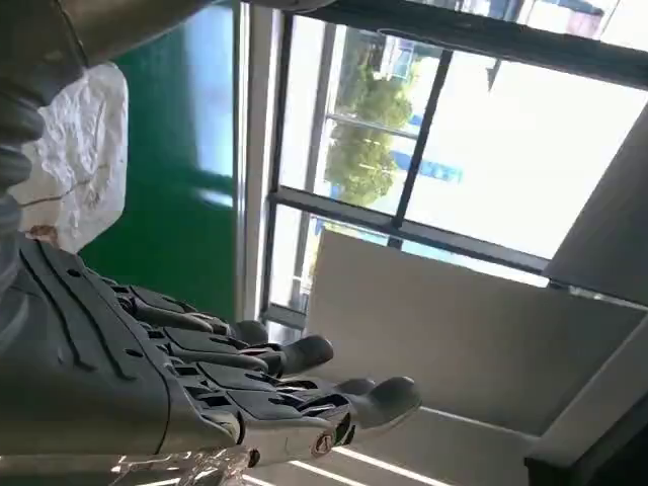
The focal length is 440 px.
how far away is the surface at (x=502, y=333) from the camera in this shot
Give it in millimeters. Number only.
3573
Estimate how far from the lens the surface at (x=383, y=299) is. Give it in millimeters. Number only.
3717
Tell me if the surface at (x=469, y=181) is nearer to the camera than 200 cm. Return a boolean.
false
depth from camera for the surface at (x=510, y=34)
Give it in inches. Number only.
103.6
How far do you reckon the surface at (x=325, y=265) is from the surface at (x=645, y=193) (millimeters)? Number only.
2281
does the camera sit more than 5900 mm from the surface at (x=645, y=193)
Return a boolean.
false
